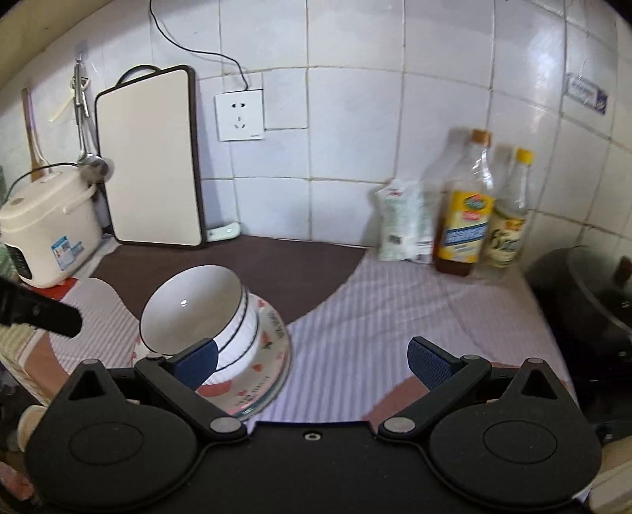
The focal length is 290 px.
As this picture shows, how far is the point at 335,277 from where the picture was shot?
19.14 inches

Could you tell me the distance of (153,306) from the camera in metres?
0.277

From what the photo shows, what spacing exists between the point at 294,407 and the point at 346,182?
37.5 cm

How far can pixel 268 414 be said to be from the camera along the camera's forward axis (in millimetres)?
298

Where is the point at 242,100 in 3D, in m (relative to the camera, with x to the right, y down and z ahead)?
(-0.115, -0.293, 0.425)

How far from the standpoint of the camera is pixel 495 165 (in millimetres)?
408

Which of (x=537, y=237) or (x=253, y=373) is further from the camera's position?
(x=537, y=237)

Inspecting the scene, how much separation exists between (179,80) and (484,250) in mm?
629

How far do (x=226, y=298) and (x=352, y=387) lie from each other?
0.583 ft

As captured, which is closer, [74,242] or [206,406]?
[206,406]

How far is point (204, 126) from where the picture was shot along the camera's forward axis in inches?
18.34

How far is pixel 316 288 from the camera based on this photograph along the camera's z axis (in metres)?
0.464

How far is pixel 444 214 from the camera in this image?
1.557 ft

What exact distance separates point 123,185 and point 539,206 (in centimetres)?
85.4

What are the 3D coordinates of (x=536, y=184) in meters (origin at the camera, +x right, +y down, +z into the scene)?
(0.417, -0.164, 0.403)

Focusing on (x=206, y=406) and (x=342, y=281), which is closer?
(x=206, y=406)

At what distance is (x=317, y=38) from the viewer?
345mm

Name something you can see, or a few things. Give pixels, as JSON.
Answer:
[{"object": "bowls", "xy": [198, 312]}]
